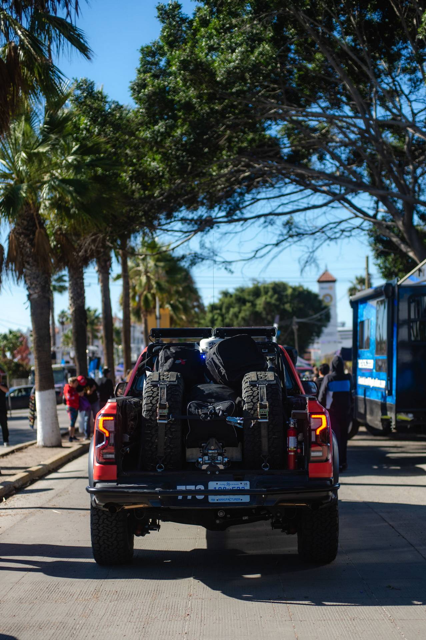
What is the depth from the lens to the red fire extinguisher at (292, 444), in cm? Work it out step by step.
Edges: (292, 418), (292, 469)
Actual span across the view ≈ 40.4 cm
Span in pixels = 469 - 418 = 51 px
Focal length ≈ 680 px
Distance from the camera = focal length × actual span / span in pixels = 680 × 40.4 / 51 = 538.7 cm
